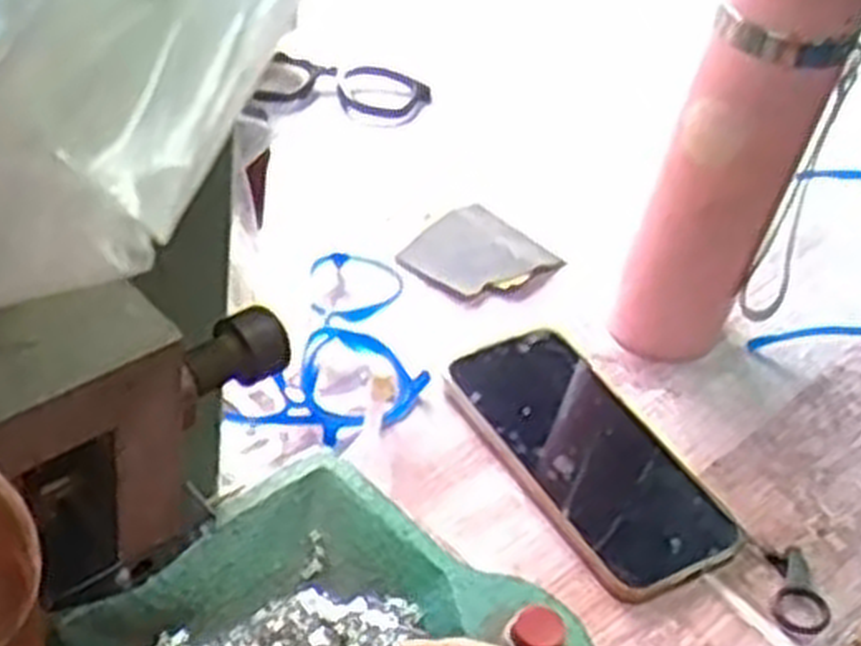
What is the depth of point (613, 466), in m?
0.579
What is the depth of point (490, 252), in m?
0.675
